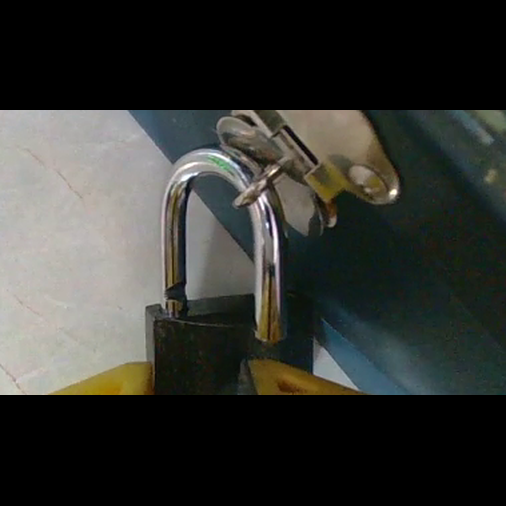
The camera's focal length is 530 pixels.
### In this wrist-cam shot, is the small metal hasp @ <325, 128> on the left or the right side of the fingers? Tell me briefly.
From what I can see, right.

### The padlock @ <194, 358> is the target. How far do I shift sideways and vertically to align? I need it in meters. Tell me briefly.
Shift 0.001 m to the left and 0.008 m up.

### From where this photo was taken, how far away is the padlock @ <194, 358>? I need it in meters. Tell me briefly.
It's about 0.090 m away.

